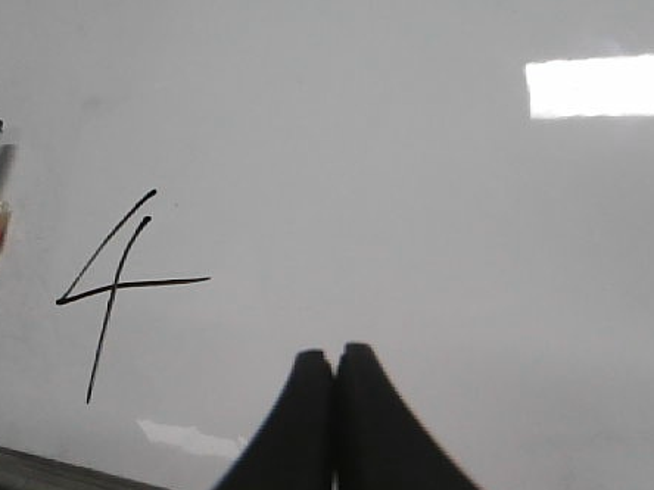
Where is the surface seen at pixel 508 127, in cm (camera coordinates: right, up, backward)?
(8.1, 5.2, -31.7)

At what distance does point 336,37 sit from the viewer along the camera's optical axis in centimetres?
37.2

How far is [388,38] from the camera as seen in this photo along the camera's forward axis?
0.358 meters

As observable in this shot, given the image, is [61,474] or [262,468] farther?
[61,474]

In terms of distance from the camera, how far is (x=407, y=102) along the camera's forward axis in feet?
1.125

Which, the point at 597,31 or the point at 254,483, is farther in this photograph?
the point at 597,31

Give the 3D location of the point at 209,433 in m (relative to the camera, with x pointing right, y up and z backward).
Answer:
(-0.053, -0.086, -0.336)

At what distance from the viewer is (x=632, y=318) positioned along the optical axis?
0.900ft

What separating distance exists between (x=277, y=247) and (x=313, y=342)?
51 mm

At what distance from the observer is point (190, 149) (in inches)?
15.42

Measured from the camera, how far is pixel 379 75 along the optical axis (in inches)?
13.94

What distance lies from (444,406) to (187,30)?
26.3cm

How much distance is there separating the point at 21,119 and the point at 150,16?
0.354 ft

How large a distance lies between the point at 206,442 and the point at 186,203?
12.2 centimetres

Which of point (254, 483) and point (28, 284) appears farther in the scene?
point (28, 284)

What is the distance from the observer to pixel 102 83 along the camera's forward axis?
43.9 centimetres

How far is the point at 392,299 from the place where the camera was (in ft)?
1.041

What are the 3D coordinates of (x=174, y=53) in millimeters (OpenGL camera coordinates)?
(-89, 112, -420)

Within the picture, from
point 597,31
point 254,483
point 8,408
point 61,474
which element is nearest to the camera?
point 254,483

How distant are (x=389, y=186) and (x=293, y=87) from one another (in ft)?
0.271

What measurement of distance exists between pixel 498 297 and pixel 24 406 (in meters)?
0.252

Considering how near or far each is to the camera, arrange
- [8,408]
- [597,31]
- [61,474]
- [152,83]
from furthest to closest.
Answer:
[152,83] → [8,408] → [61,474] → [597,31]

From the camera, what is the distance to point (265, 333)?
33.9cm
